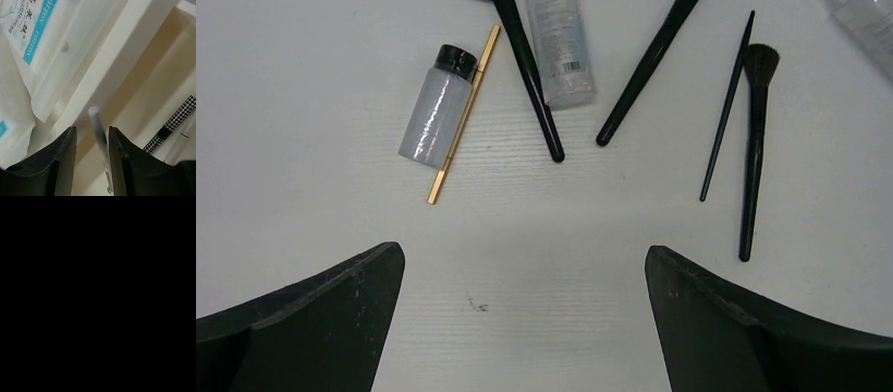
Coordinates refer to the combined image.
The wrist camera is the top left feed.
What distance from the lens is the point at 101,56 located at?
129mm

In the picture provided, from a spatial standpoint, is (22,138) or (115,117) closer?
(22,138)

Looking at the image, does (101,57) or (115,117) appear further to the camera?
(115,117)

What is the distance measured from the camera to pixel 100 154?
23.5 cm

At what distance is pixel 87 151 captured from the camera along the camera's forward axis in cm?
24.9

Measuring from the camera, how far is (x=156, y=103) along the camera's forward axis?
19.4 cm

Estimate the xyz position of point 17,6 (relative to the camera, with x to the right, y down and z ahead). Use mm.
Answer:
(-68, -77, 167)

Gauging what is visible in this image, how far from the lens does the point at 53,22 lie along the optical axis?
0.453 feet

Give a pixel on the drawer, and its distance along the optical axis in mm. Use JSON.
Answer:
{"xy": [194, 49], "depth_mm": 175}

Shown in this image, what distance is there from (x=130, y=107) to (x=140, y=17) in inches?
4.49

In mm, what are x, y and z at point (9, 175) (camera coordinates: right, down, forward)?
(-18, 16, 39)

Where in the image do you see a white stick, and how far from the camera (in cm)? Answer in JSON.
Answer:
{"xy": [96, 117], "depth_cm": 14.2}

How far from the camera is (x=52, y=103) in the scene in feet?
0.491

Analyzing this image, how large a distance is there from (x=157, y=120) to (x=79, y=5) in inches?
4.82

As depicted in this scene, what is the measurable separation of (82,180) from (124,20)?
0.660 feet

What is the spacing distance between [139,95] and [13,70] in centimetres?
13.5

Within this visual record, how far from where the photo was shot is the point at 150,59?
204mm

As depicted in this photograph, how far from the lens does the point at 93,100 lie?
0.137 m

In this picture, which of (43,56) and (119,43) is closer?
(119,43)
